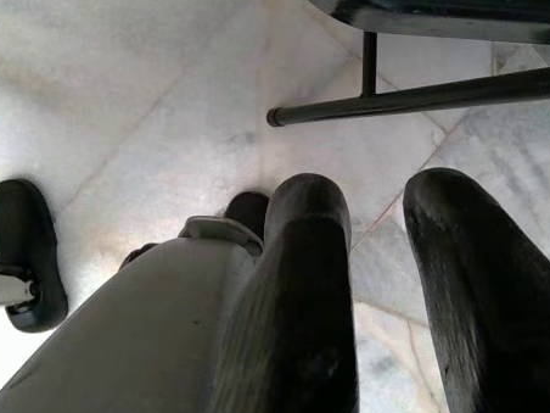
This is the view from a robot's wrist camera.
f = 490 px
Query: Depth estimate for pixel 452,261, please.
Result: 2.8 inches
Query: Find the depth of the pale tiled floor at 71,52.
Result: 24.4 inches
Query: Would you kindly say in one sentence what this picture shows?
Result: The picture looks down past two dark gripper fingers at a pale tiled floor, with dark footwear and a black tubular bar in view.
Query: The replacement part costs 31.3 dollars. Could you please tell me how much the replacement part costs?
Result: The replacement part costs 31.3 dollars.
Query: Say how far the pale tiled floor at 71,52 is from pixel 218,121.
Result: 7.9 inches
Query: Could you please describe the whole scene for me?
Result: Two dark gripper fingers reach in from the bottom of the view, above a pale, marble-like tiled floor. A grey shape that looks like a trouser leg is beside them, and a black shoe is at the left edge. At the top right there is a black tubular bar below a dark, flat-looking piece that may be part of a chair.
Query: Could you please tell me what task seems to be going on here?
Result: No clear task is visible
